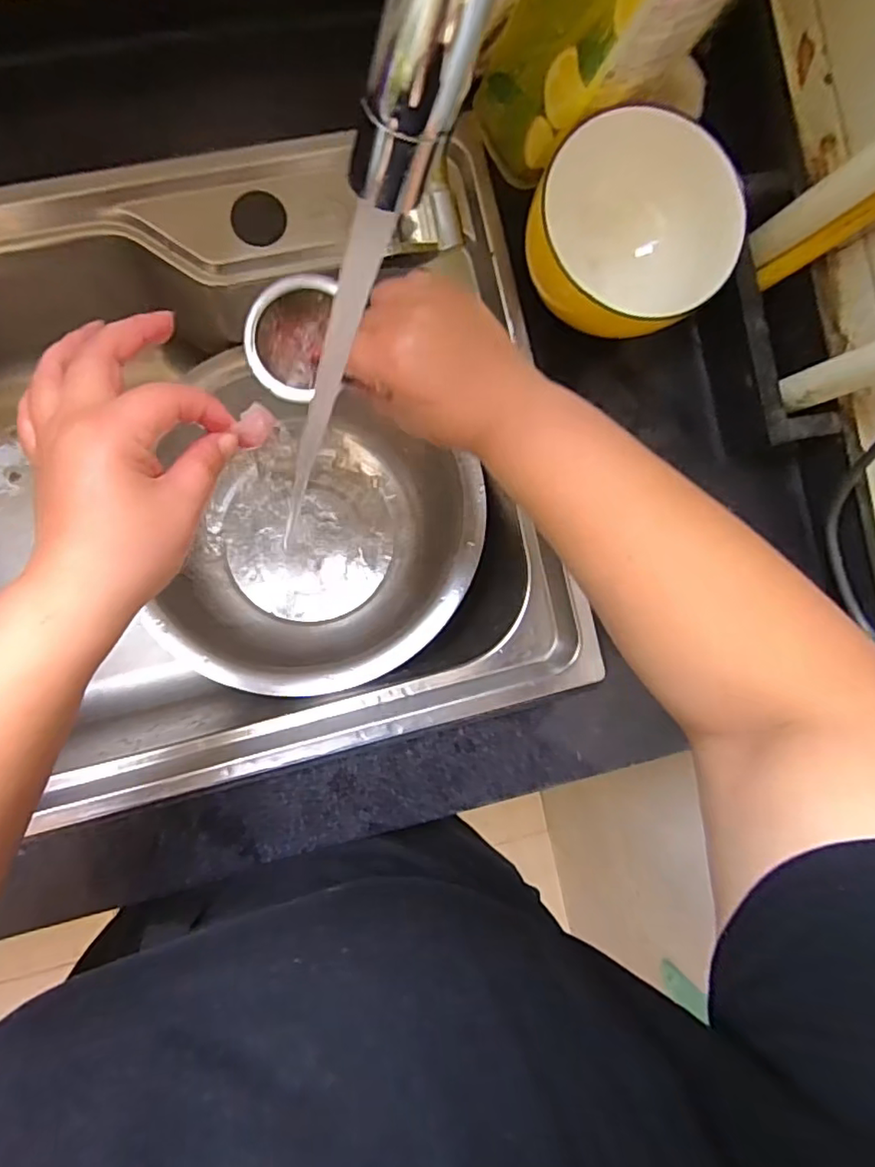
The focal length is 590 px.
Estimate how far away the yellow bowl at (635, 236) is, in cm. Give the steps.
Edges: (635, 104), (635, 337)
True span ≈ 15.7 cm
Apparent span = 337 − 104 = 233 px
Depth = focal length × true span / apparent span = 590 × 15.7 / 233 = 39.8 cm
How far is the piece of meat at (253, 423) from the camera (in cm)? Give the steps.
Edges: (239, 444), (272, 414)
True span ≈ 2.2 cm
Apparent span = √((272 − 239)² + (444 − 414)²) = 45 px
Depth = focal length × true span / apparent span = 590 × 2.2 / 45 = 28.8 cm
